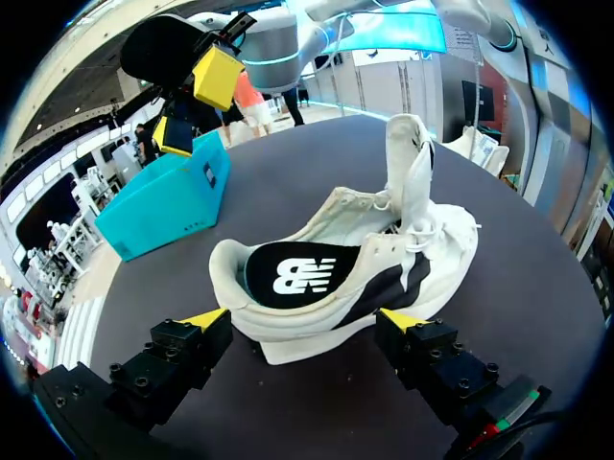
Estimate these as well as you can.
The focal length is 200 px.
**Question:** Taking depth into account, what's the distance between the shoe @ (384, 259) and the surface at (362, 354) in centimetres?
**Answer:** 10.4 centimeters.

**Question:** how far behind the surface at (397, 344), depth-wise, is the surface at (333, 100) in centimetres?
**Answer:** 510.1 centimeters.

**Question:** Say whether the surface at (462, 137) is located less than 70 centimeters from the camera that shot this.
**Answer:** No.

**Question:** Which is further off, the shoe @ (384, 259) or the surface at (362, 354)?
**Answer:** The surface at (362, 354).

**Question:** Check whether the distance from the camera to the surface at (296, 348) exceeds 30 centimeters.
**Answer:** No.

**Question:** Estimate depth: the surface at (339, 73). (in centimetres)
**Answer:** 423.0 centimeters.

